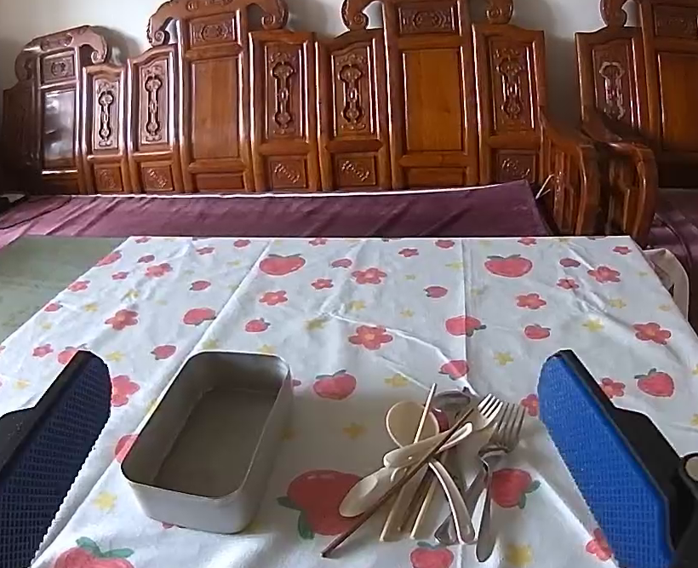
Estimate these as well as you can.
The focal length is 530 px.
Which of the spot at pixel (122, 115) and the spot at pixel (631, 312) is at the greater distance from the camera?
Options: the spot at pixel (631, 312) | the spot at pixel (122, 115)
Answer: the spot at pixel (122, 115)
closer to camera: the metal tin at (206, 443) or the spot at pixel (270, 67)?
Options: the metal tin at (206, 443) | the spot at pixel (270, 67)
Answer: the metal tin at (206, 443)
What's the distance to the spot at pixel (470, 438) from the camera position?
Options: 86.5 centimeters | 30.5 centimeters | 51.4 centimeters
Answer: 51.4 centimeters
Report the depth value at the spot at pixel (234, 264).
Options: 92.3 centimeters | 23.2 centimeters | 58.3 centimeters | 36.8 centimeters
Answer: 92.3 centimeters
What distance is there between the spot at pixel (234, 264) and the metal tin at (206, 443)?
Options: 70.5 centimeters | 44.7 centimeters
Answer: 44.7 centimeters
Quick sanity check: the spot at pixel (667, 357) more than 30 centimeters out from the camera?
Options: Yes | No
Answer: Yes
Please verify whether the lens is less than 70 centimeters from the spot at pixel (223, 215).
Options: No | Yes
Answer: No
